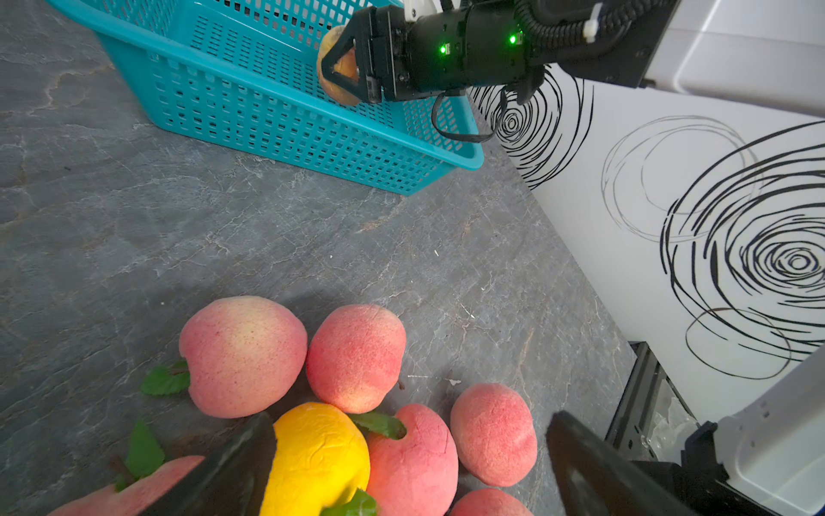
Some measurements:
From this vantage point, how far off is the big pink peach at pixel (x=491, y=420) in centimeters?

24.6

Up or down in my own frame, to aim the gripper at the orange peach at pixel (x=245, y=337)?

down

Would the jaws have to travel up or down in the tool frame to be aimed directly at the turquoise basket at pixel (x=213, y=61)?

up

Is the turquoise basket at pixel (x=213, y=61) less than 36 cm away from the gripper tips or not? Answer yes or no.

yes

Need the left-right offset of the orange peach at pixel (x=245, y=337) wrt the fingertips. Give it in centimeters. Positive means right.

-9.7

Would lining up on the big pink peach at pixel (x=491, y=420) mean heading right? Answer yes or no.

yes

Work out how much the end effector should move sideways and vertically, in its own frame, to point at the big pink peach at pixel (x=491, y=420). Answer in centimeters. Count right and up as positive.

6.9, -13.6

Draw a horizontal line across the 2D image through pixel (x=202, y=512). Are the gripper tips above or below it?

above

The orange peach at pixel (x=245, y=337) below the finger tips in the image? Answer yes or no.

no

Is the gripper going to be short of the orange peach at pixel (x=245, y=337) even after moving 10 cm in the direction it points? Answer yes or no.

no

